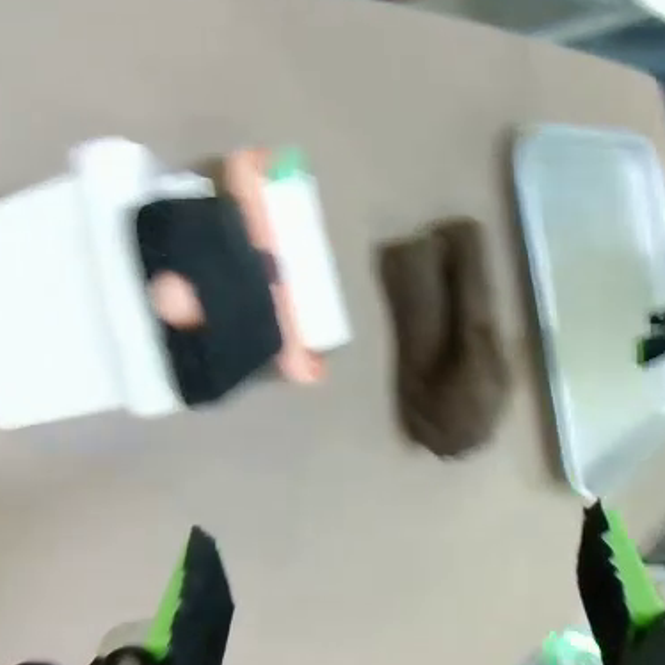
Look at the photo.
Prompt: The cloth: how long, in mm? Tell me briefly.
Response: Probably 173 mm.

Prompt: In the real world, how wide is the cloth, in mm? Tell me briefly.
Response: The cloth: about 80 mm.

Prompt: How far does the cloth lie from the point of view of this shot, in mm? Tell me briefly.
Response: Around 460 mm.

